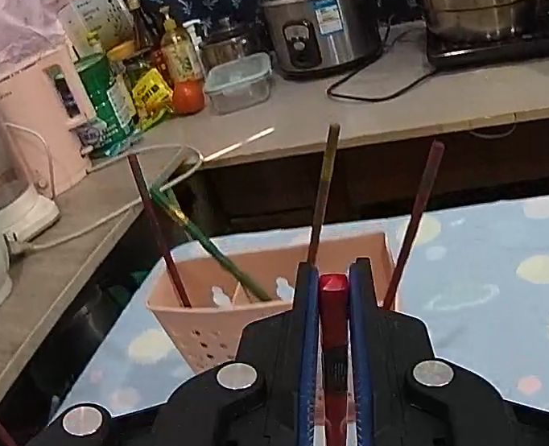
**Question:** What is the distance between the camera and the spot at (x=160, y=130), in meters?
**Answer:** I'd estimate 1.084 m.

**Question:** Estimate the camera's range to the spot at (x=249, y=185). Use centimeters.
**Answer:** Looks like 101.8 cm.

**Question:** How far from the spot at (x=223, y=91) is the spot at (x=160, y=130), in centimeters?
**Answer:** 18.1 cm

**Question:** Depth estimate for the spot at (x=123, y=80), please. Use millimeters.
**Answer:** That's 1150 mm.

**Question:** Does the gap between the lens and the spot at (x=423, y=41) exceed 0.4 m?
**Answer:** yes

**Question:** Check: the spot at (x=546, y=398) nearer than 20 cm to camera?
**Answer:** no

